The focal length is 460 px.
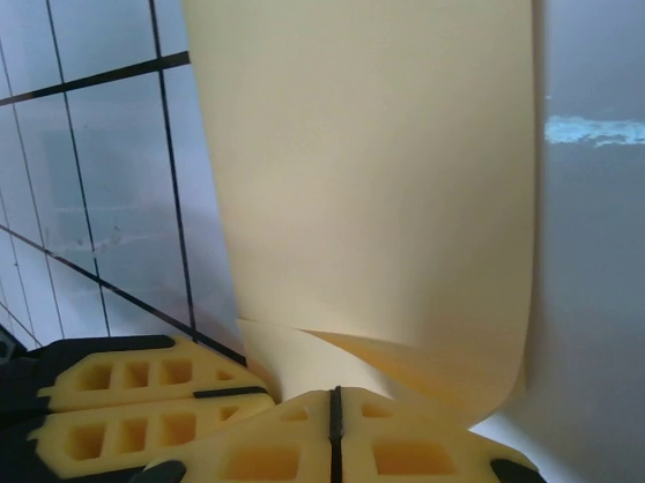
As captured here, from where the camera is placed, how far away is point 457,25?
80 millimetres

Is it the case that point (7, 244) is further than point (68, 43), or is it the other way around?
point (7, 244)

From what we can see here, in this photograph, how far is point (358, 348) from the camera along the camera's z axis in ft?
0.381

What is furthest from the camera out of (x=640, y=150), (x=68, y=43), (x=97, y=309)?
(x=97, y=309)

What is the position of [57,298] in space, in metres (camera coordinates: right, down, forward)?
(-0.188, 0.041, 0.323)

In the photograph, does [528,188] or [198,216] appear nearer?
[528,188]

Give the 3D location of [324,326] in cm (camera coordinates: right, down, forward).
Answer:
(0.0, 2.3, 12.4)

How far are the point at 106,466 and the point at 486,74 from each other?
0.125 m

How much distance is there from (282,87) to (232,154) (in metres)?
0.030

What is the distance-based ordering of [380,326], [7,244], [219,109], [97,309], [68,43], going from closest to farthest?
[380,326]
[219,109]
[68,43]
[97,309]
[7,244]

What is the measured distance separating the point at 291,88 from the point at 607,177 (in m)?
0.073

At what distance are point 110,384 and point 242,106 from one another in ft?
0.298

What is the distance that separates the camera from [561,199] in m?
0.075

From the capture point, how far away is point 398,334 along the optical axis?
0.106 m

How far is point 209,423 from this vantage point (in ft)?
0.422

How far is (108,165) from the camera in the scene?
0.205m

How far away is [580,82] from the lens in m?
0.069

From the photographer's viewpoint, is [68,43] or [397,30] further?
[68,43]

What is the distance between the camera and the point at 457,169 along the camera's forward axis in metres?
0.087

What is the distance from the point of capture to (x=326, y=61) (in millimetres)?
103

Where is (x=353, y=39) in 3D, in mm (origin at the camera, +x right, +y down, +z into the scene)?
(7, -43, 97)

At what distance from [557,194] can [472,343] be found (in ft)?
0.114
